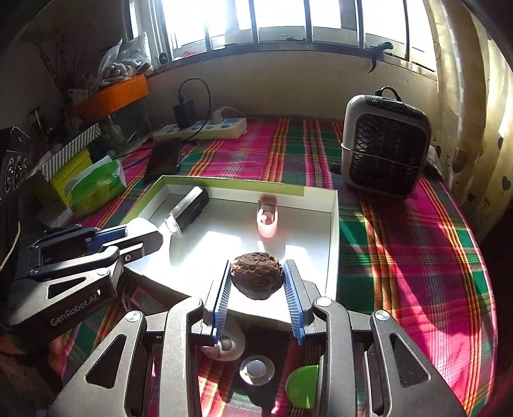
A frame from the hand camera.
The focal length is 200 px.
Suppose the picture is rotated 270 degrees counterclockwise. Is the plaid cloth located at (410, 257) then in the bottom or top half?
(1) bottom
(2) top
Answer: (1)
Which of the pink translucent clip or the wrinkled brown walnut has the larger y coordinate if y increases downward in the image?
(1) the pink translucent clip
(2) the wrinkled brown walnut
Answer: (2)
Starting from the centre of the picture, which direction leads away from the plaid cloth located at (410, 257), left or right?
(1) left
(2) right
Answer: (1)
